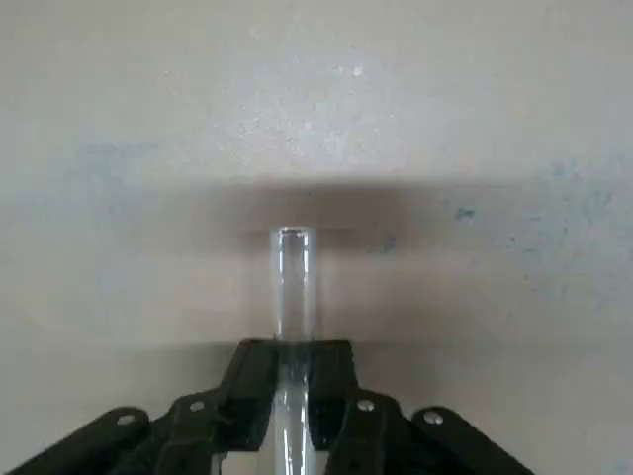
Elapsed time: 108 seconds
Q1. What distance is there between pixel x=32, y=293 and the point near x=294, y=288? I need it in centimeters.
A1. 11.9

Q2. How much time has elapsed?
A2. 108 seconds

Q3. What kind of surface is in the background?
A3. A pale, off-white surface with bluish smudges

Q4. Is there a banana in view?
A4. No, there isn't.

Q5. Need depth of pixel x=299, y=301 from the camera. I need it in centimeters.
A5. 16.4

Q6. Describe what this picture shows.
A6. A black two-fingered gripper holds a clear, glassy tube above a pale, plain surface with faint bluish marks.

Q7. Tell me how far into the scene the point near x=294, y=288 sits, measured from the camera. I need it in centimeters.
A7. 16.3

